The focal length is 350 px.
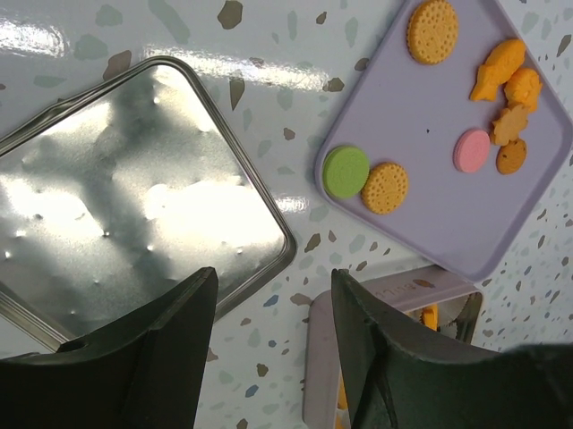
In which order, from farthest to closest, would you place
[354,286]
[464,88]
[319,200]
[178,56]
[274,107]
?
[464,88] → [319,200] → [274,107] → [178,56] → [354,286]

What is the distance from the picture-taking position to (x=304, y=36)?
9.75 inches

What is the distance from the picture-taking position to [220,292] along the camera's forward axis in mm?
290

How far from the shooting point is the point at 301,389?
37.8 centimetres

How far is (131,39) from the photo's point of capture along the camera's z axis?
205mm

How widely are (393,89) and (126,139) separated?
21.2 centimetres

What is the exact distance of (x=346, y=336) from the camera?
0.375 feet

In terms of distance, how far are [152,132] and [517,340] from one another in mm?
628

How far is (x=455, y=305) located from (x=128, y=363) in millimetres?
396

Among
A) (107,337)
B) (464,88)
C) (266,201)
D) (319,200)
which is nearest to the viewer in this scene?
(107,337)

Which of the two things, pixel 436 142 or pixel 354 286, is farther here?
pixel 436 142

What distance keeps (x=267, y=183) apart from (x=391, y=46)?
5.87 inches

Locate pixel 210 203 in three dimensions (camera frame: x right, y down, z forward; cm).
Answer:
(-6.1, -1.0, 25.9)

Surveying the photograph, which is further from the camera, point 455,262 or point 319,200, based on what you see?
point 455,262

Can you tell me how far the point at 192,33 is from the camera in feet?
0.71

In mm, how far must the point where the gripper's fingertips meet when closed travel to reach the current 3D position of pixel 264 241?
144

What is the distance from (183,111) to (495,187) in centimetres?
34.9

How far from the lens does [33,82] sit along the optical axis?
192mm

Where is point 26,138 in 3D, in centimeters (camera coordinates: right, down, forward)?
(-15.3, -4.6, 19.8)

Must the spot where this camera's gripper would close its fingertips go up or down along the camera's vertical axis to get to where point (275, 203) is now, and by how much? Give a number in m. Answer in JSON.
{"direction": "up", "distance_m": 0.035}

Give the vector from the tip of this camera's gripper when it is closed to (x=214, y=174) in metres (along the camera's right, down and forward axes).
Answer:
(-0.048, -0.055, 0.105)

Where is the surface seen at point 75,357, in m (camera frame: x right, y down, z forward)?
(-0.038, 0.025, 0.061)

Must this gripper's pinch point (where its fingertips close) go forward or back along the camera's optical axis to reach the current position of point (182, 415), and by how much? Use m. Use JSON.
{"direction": "back", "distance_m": 0.048}

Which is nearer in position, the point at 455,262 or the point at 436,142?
the point at 436,142

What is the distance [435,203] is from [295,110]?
188 millimetres

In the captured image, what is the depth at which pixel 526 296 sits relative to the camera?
1.728 ft

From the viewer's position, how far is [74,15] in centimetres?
19.0
